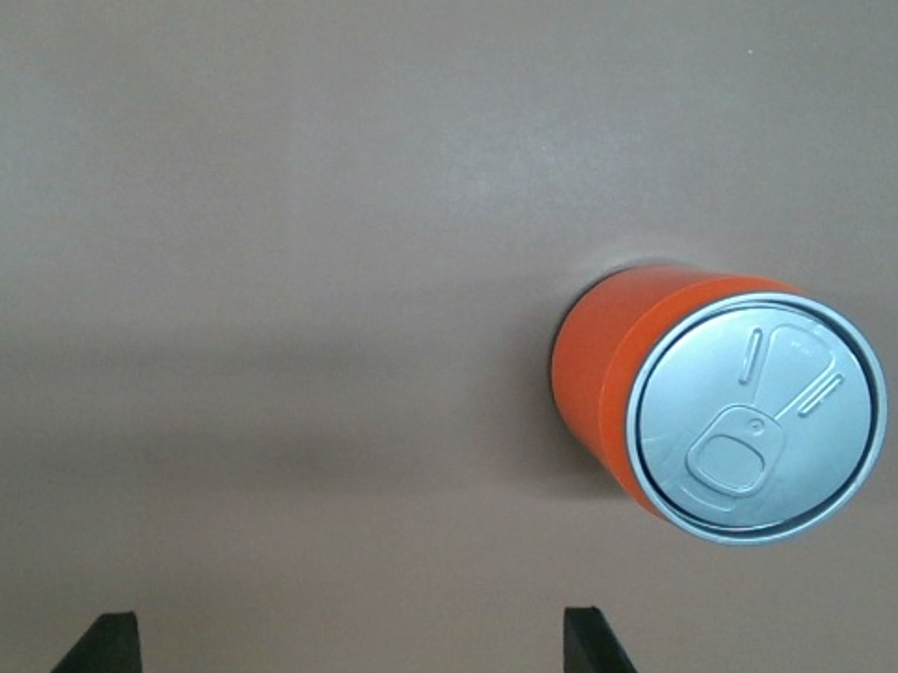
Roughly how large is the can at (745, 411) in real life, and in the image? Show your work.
Real size: about 24.6 cm
Endpoints: (570, 313), (865, 479)
Size in pixels = sqrt((865 - 570)^2 + (479 - 313)^2) = 338 px
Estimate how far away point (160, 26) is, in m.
0.60
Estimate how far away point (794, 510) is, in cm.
46.0
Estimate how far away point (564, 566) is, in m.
0.69
